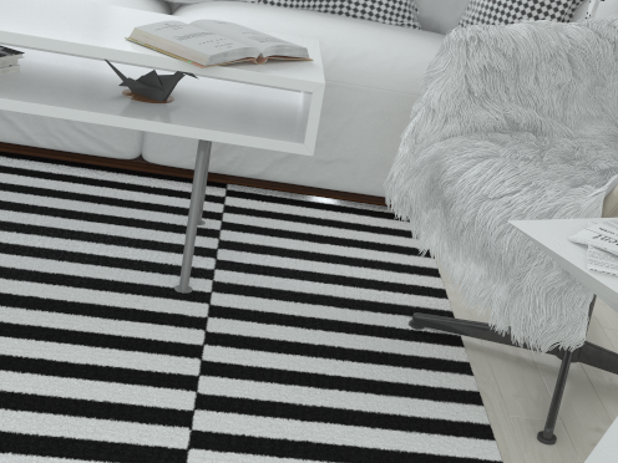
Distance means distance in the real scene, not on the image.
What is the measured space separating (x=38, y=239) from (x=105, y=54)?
55 centimetres

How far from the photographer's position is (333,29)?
10.4 feet

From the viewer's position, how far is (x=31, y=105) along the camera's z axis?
91.0 inches

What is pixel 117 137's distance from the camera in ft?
10.0

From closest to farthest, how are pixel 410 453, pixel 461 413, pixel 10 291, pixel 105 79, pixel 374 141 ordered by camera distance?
pixel 410 453, pixel 461 413, pixel 10 291, pixel 105 79, pixel 374 141

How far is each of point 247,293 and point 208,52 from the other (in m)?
0.56

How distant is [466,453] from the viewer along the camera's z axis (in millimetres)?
1996

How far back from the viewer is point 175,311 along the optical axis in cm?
237

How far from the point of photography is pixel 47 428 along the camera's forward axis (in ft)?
6.20

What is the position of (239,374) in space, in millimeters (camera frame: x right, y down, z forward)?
(-131, 274, 2155)

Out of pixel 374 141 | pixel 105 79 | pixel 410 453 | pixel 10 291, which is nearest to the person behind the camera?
pixel 410 453

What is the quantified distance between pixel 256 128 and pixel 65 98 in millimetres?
396

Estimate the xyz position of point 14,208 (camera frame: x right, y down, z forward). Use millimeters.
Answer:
(-705, -56, 2768)

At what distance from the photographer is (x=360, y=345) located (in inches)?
92.4

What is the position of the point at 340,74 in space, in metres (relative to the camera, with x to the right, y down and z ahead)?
(0.09, -0.43, 3.02)

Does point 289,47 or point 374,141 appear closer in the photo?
point 289,47

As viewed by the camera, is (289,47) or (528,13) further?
(528,13)

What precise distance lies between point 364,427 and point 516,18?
1.57 meters

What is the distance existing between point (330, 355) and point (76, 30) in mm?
859

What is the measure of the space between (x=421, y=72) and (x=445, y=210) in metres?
0.97

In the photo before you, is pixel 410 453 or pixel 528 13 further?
pixel 528 13

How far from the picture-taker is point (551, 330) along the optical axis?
1.94m

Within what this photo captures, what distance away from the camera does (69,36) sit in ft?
7.57
